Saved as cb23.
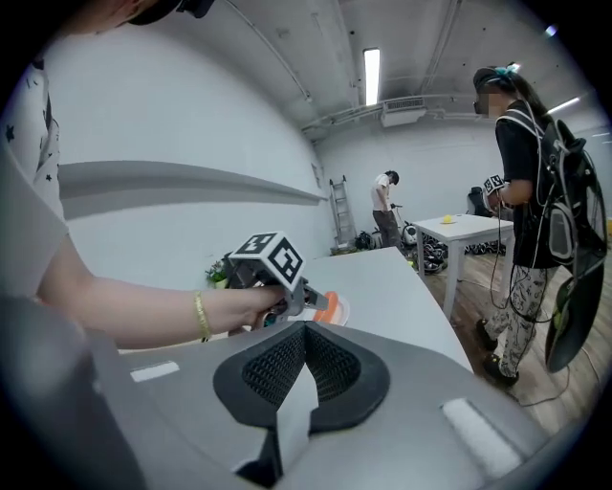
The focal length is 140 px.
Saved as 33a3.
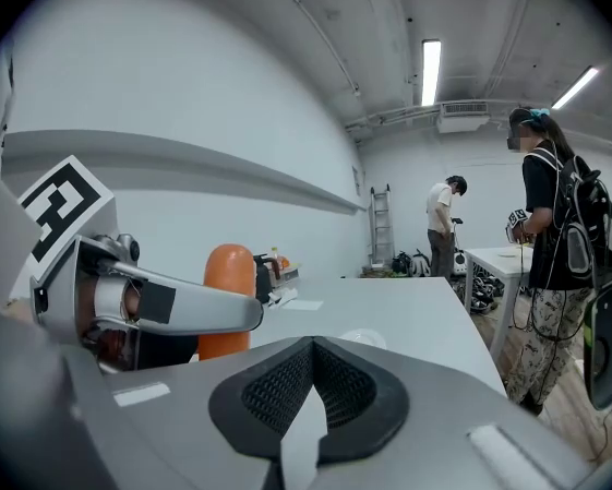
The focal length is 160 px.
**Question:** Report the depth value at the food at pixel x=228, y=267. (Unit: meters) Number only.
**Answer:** 0.13

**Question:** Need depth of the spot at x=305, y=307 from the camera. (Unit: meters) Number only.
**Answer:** 0.62

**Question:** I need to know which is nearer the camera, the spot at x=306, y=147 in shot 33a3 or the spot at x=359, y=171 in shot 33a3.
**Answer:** spot at x=306, y=147 in shot 33a3

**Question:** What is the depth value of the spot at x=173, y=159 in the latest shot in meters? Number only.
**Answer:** 0.60

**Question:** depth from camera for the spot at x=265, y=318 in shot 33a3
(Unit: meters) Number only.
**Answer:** 0.57

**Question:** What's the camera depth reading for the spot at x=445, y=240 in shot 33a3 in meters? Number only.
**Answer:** 1.48

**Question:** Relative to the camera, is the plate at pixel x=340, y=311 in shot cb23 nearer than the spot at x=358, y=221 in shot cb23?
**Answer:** yes

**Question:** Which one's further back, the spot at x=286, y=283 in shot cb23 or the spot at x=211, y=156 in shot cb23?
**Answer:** spot at x=211, y=156 in shot cb23

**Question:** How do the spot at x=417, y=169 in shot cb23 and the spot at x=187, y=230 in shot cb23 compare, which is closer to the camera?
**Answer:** spot at x=187, y=230 in shot cb23

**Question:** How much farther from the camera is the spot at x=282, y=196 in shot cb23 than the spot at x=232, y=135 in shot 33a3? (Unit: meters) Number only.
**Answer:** 0.95

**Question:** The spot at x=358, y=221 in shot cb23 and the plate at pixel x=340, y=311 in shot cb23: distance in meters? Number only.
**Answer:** 3.35

